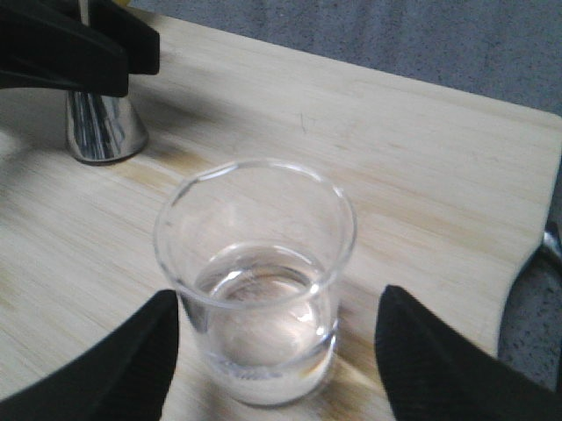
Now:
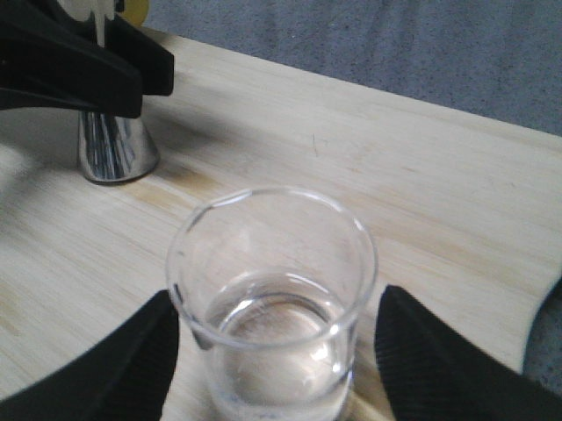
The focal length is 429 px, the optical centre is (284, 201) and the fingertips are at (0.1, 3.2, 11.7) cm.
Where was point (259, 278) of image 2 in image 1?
[246, 250]
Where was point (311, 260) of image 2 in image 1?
[297, 234]
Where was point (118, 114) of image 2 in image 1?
[104, 93]
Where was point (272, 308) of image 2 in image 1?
[262, 279]
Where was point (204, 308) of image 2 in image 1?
[193, 279]
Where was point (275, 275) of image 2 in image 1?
[262, 247]
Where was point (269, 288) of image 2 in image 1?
[258, 259]
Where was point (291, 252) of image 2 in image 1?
[277, 225]
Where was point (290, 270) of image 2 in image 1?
[276, 242]
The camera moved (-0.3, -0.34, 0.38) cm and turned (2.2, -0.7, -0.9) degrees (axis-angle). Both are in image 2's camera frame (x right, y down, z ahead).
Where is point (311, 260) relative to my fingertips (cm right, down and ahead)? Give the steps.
In image 1: (297, 234)
Lens distortion: small
With the camera's turn undone = (297, 234) rotated by (-2.2, 0.7, 0.9) degrees = (302, 251)
Disparity in x = 302 − 311 = -9 px, too small to triangulate
Depth by eye ≈ 17.1 cm
Right of the camera = (x − centre x) × depth / focal length = (311 − 284) × 17.1 / 429 = 1.1 cm
Down from the camera = (y − centre y) × depth / focal length = (260 − 201) × 17.1 / 429 = 2.4 cm
From the fingertips = (right, down, depth) − fingertips = (1.1, 2.4, 17.1) − (0.1, 3.2, 11.7) = (1.0, -0.8, 5.4) cm
Is that point where the fingertips would close? no
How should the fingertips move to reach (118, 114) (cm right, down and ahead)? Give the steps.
In image 1: (104, 93)
Lens distortion: small
With the camera's turn undone = (104, 93) rotated by (-2.2, 0.7, 0.9) degrees = (113, 108)
Disparity in y = 108 − 114 = -6 px, too small to triangulate
Depth by eye ≈ 18.2 cm
Right of the camera = (x − centre x) × depth / focal length = (118 − 284) × 18.2 / 429 = -7.0 cm
Down from the camera = (y − centre y) × depth / focal length = (114 − 201) × 18.2 / 429 = -3.7 cm
From the fingertips = (right, down, depth) − fingertips = (-7.0, -3.7, 18.2) − (0.1, 3.2, 11.7) = (-7.1, -6.9, 6.5) cm
Is that point where the fingertips would close? no
